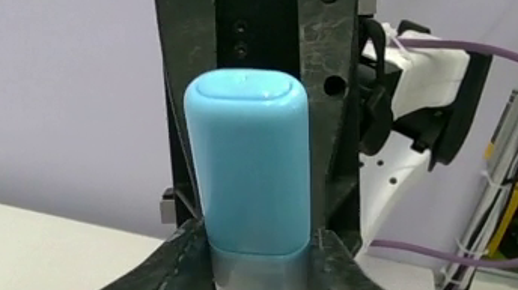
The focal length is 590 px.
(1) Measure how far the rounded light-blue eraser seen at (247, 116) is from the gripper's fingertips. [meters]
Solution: 0.047 meters from the fingertips.
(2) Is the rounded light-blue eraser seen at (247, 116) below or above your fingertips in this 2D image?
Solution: The rounded light-blue eraser seen at (247, 116) appears above the fingertips in the 2D image.
